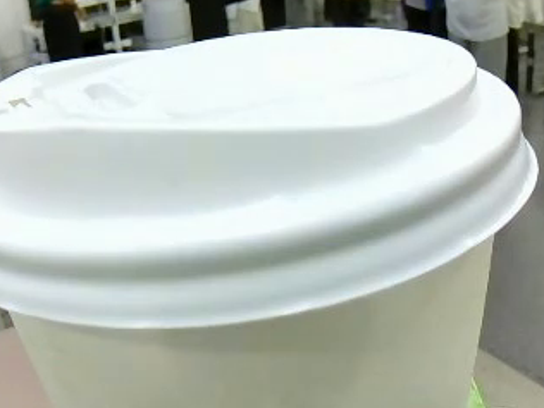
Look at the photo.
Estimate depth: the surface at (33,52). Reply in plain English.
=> Seen from the camera, the surface at (33,52) lies at a depth of 5.31 m.
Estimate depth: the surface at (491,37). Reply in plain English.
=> Seen from the camera, the surface at (491,37) lies at a depth of 2.70 m.
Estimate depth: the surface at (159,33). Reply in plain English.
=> Seen from the camera, the surface at (159,33) lies at a depth of 4.69 m.
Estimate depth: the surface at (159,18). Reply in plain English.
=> Seen from the camera, the surface at (159,18) lies at a depth of 4.65 m.
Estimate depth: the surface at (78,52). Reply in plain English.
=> Seen from the camera, the surface at (78,52) lies at a depth of 4.33 m.
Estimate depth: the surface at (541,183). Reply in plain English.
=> Seen from the camera, the surface at (541,183) lies at a depth of 3.18 m.
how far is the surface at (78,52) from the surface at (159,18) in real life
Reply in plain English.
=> The surface at (78,52) lies at a distance from the surface at (159,18) of about 0.71 m.
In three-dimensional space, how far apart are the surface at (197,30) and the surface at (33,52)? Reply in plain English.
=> From the surface at (197,30) to the surface at (33,52) it is 1.51 m.
